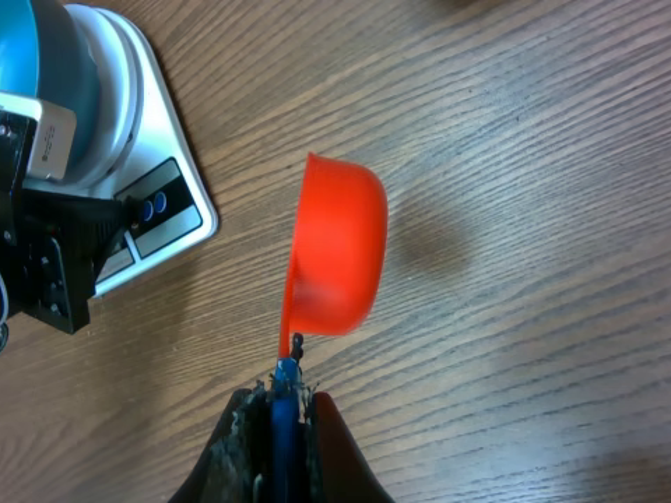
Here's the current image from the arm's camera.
pixel <441, 384> depth beyond pixel <653, 365> ... 3.7 cm.
depth at pixel <13, 245> ... 23.4 cm.
pixel <523, 256> distance from viewpoint ... 26.4 cm.
pixel <611, 210> depth estimate ... 24.9 cm.
Euclidean distance pixel <30, 280> to pixel <441, 384> ... 24.9 cm.
est. distance pixel <523, 256> to pixel <653, 365> ... 8.2 cm.
